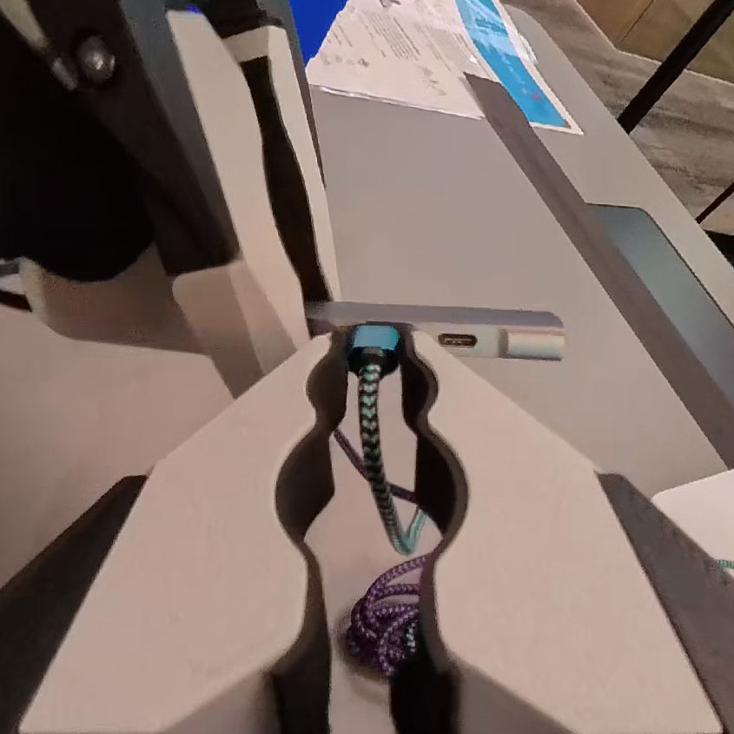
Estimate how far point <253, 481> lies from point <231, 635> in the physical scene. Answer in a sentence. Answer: I get 25 mm.
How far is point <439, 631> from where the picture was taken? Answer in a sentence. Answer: Its depth is about 71 mm.
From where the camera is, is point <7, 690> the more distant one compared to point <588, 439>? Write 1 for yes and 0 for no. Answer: 0
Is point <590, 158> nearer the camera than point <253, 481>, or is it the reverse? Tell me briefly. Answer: Should be point <253, 481>.
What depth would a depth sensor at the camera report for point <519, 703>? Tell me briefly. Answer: 64 mm from the camera.
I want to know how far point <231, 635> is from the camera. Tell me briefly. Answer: Approximately 71 mm.
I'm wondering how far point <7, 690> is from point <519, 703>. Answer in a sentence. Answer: It's about 49 mm.
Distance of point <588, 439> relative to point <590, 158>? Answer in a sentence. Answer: The distance is about 299 mm.
